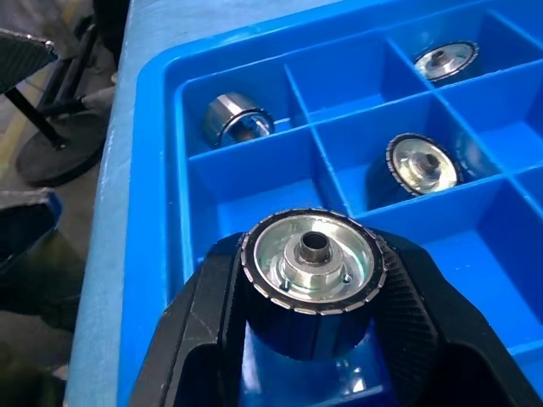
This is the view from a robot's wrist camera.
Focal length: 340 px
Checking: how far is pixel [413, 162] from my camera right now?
14.3 cm

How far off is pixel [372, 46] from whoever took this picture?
17.5 cm

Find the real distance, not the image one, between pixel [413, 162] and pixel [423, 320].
9.5 cm

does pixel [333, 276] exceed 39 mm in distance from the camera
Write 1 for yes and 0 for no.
1

